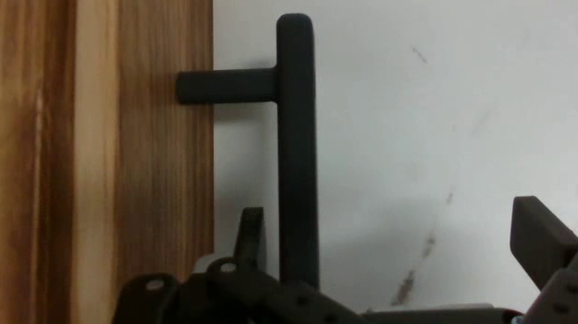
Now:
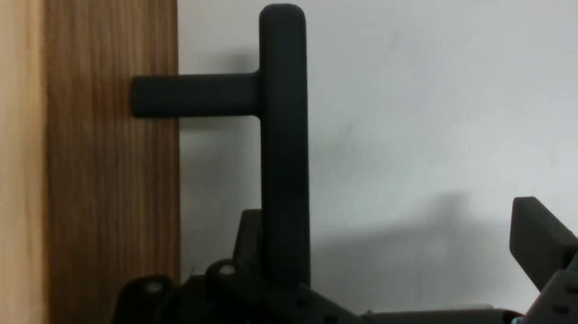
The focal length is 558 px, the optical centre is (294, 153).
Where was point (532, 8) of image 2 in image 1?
out of view
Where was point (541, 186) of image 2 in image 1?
out of view
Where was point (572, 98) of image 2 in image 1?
out of view
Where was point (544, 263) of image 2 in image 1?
on the gripper
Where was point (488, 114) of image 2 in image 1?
out of view
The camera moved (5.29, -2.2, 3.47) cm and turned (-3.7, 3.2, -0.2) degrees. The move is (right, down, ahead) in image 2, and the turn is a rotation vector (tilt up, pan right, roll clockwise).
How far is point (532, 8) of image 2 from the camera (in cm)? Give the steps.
Same point in image 1: out of view, so can't triangulate
Depth ≈ 22.2 cm
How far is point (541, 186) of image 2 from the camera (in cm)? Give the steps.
Same point in image 1: out of view, so can't triangulate
Depth ≈ 21.9 cm
